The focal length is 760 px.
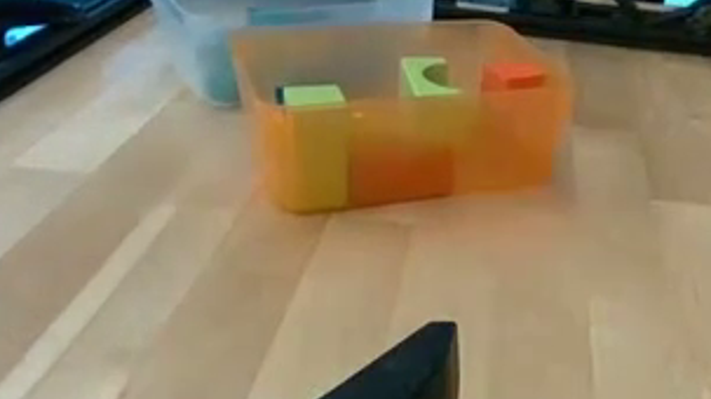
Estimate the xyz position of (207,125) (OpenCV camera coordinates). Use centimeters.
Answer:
(-9.3, -4.8, 53.6)

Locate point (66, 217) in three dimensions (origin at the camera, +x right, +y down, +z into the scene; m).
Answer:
(-0.147, 0.010, 0.439)

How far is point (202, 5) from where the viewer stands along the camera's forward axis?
637mm

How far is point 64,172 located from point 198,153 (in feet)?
0.240

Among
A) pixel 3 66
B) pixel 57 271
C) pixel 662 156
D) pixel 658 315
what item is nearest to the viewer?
pixel 658 315

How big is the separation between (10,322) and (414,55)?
11.31 inches

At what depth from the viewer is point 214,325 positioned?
0.357 meters

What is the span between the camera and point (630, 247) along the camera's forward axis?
0.406 metres

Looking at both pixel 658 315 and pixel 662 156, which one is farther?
pixel 662 156

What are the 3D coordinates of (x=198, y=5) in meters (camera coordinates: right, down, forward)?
(-0.117, -0.150, 0.637)

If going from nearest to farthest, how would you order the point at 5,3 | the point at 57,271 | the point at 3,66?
the point at 57,271 → the point at 3,66 → the point at 5,3

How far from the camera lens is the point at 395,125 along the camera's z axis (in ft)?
1.392

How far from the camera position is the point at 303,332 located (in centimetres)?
35.2

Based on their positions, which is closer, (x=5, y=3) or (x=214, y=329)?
(x=214, y=329)

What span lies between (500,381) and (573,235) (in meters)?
0.129

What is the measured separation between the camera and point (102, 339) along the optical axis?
35.2 centimetres

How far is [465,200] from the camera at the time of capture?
0.452m

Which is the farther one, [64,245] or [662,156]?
[662,156]

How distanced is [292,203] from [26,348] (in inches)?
5.78

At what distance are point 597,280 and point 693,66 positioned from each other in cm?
38.0

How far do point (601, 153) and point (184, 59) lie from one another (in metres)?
0.302

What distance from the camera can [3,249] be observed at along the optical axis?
413 millimetres

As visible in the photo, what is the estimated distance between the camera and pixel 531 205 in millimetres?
446
